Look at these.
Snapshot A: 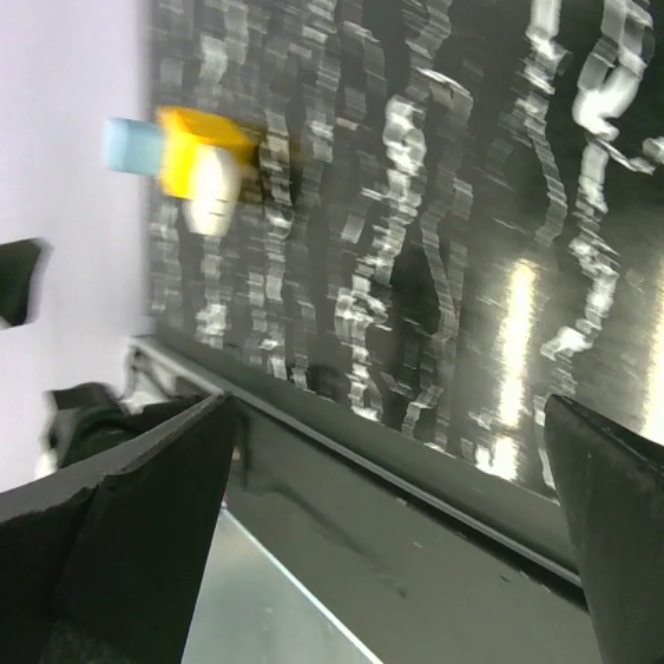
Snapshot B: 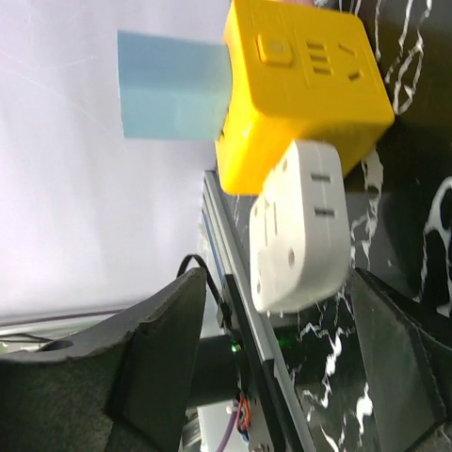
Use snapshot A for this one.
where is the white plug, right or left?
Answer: left
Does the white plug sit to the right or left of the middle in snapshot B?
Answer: right
